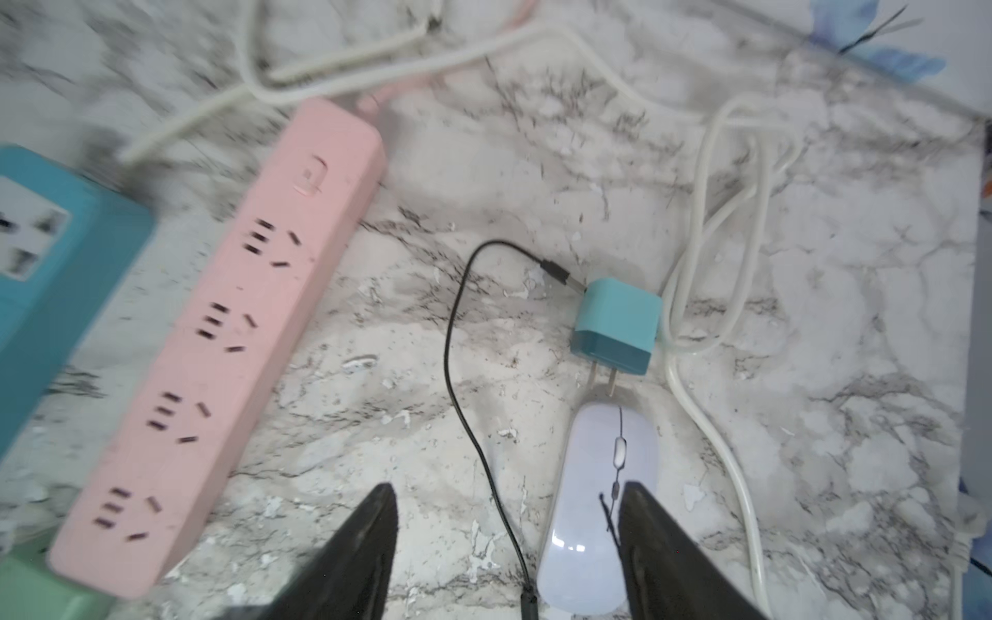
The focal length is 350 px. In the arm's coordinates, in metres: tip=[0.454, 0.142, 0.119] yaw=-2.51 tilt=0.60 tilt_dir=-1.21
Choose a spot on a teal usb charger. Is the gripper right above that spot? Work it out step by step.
Teal usb charger: at (615, 334)
Going straight down, the gripper lands at: (466, 424)
Offset right in the picture ≈ 0.078 m
Offset up in the picture ≈ 0.049 m
Picture right, in the arm's axes = (cos(yaw), sin(yaw)) = (cos(-2.51), sin(-2.51)) = (-0.807, -0.590)
Picture up, in the arm's axes = (-sin(yaw), cos(yaw)) = (0.590, -0.807)
Move = offset right × picture right + offset up × picture up = 0.078 × (-0.807, -0.590) + 0.049 × (0.590, -0.807) = (-0.034, -0.086) m
Goal = tip + move = (0.454, 0.142) + (-0.034, -0.086) = (0.420, 0.056) m
Length of the move = √((-0.034)² + (-0.086)²) = 0.092 m
Lined up (within 0.02 m)? 0.092 ≥ 0.02, so no
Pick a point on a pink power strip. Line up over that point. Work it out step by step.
Pink power strip: at (132, 528)
Going straight down, the gripper lands at: (466, 424)
Offset right in the picture ≈ -0.148 m
Offset up in the picture ≈ -0.034 m
Picture right, in the arm's axes = (cos(yaw), sin(yaw)) = (cos(-2.51), sin(-2.51)) = (-0.807, -0.590)
Picture up, in the arm's axes = (-sin(yaw), cos(yaw)) = (0.590, -0.807)
Move = offset right × picture right + offset up × picture up = -0.148 × (-0.807, -0.590) + (-0.034) × (0.590, -0.807) = (0.099, 0.115) m
Goal = tip + move = (0.454, 0.142) + (0.099, 0.115) = (0.553, 0.257) m
Length of the move = √(0.099² + 0.115²) = 0.152 m
Lined up before the move (within 0.02 m)? 0.152 ≥ 0.02, so no
